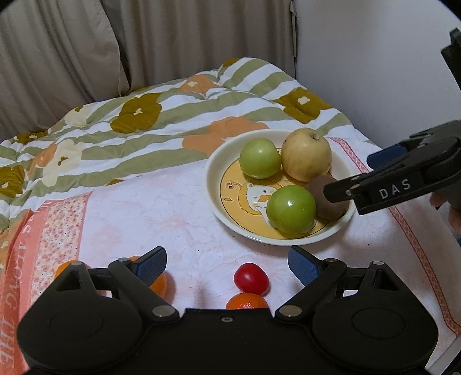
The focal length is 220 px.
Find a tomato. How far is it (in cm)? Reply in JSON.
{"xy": [250, 279], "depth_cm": 19.0}
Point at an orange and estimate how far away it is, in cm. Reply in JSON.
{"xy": [242, 300], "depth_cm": 17.2}
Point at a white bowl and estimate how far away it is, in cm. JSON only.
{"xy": [228, 153], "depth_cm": 30.5}
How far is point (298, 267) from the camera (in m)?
0.12
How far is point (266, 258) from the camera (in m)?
0.23
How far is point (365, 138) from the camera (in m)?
0.56
